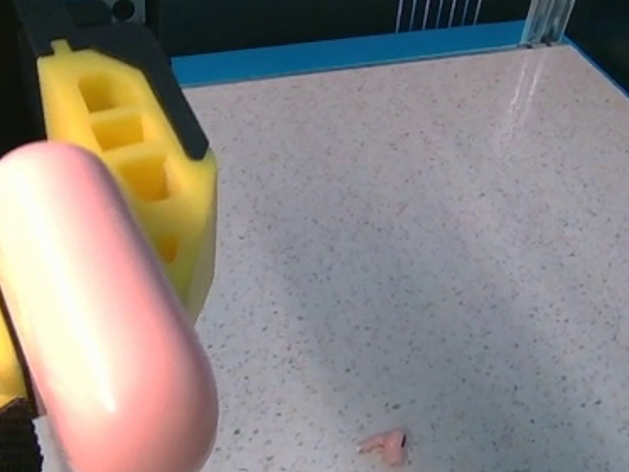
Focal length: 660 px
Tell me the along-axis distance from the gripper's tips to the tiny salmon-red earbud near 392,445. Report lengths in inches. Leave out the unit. 8.8
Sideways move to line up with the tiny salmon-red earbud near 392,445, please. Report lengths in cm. right by 2.8
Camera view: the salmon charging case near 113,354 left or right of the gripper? left
